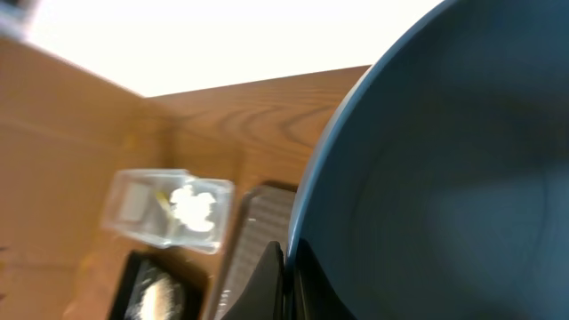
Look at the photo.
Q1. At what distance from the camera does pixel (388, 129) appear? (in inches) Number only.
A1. 4.7

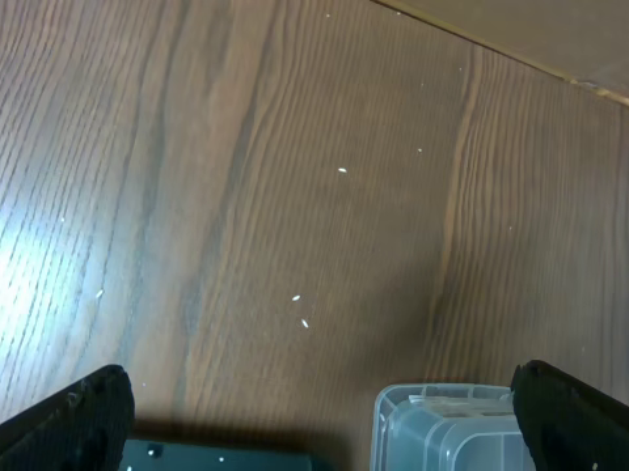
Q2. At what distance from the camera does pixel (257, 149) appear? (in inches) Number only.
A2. 13.4

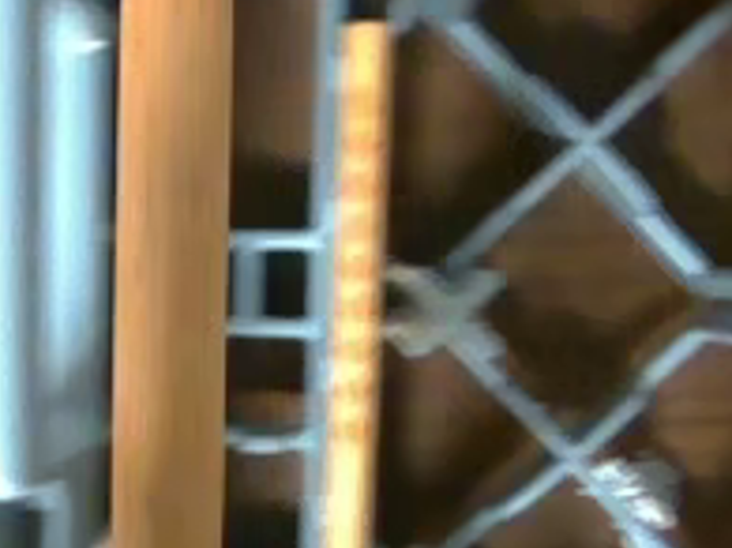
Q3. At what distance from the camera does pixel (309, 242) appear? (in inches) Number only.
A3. 8.8

